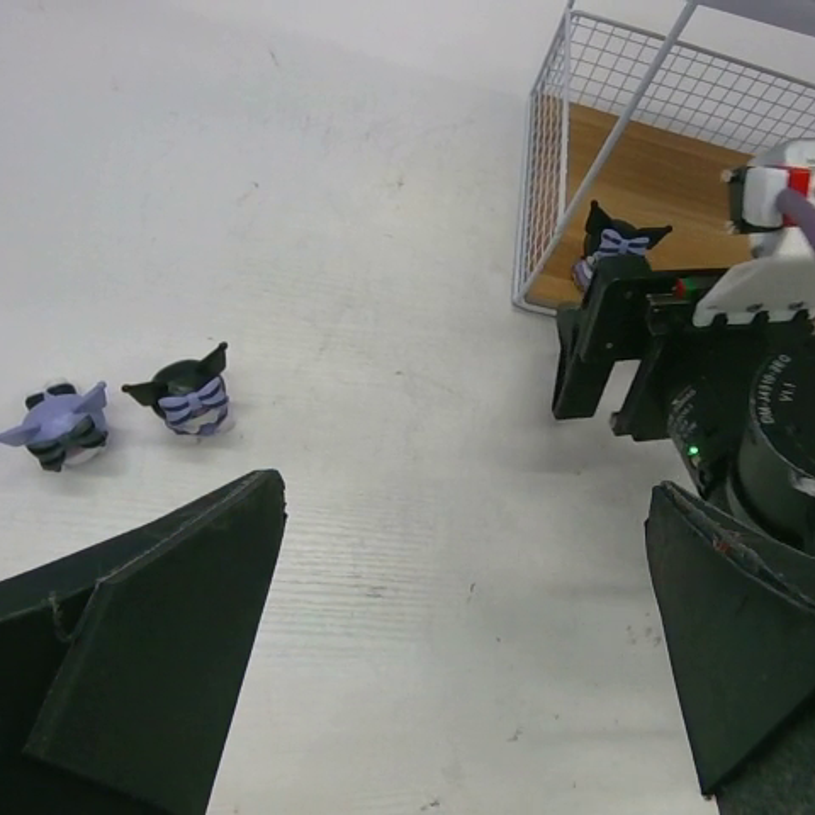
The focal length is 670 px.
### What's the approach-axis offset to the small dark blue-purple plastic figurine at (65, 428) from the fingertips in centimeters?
10.6 cm

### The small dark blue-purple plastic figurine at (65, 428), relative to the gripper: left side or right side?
left

